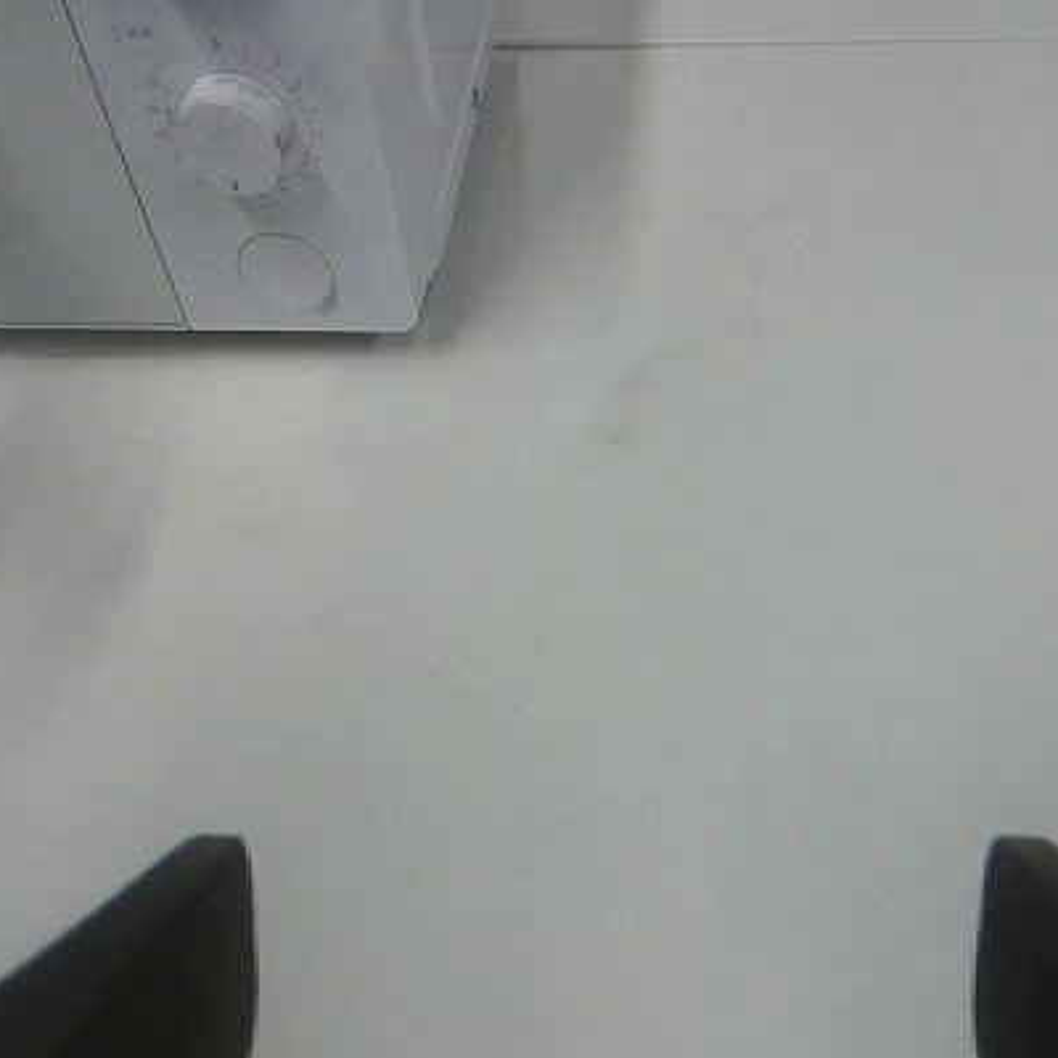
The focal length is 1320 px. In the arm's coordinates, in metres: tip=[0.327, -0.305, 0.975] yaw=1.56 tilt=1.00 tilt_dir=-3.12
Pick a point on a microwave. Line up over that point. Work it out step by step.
Microwave: pixel (40, 162)
Spot straight below the gripper: below the picture
Error right in the picture ≈ -0.206 m
Error up in the picture ≈ 0.357 m
Picture right, in the arm's axes = (cos(yaw), sin(yaw)) = (cos(1.56), sin(1.56)) = (0.011, 1.000)
Picture up, in the arm's axes = (-sin(yaw), cos(yaw)) = (-1.000, 0.011)
Move = error right * picture right + error up * picture up = -0.206 * (0.011, 1.000) + 0.357 * (-1.000, 0.011) = (-0.359, -0.202) m
New position = tip + move = (0.327, -0.305) + (-0.359, -0.202) = (-0.032, -0.507) m
Distance to move = sqrt((-0.359)^2 + (-0.202)^2) = 0.412 m
Already lined up (within 0.02 m)? 0.412 >= 0.02, so no
